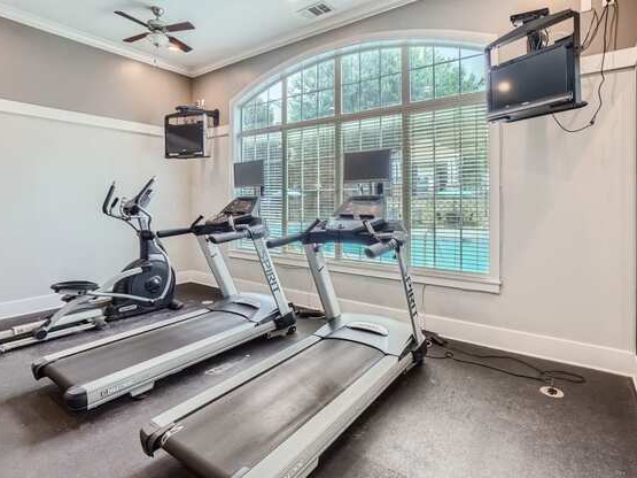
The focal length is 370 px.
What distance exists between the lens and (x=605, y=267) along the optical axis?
290 centimetres

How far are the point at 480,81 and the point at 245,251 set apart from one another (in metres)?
3.77

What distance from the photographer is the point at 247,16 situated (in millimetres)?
4393

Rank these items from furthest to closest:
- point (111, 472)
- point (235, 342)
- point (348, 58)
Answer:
1. point (348, 58)
2. point (235, 342)
3. point (111, 472)

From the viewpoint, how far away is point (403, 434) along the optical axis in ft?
7.01

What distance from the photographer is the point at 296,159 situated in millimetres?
4965

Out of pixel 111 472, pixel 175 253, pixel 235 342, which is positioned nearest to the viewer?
pixel 111 472

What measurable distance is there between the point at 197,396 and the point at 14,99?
14.6ft

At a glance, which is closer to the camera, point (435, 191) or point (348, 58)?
point (435, 191)

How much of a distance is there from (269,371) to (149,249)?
2565 mm

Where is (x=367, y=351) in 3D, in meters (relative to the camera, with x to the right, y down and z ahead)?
(0.37, 0.84, 2.75)

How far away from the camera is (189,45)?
5.16 metres

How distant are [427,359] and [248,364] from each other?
60.5 inches

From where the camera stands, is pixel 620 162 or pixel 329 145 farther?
pixel 329 145

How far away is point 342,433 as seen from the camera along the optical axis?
6.92ft

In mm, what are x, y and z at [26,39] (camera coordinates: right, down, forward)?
(-3498, -2391, 4470)

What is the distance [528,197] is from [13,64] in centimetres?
581

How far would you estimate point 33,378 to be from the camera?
2.84m

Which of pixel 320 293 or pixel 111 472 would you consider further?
pixel 320 293

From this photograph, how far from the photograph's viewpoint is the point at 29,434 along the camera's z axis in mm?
2150

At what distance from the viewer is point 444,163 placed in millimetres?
3702

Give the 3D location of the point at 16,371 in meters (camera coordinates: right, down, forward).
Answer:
(-2.40, 1.06, 2.97)

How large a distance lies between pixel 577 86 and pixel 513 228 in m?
1.22
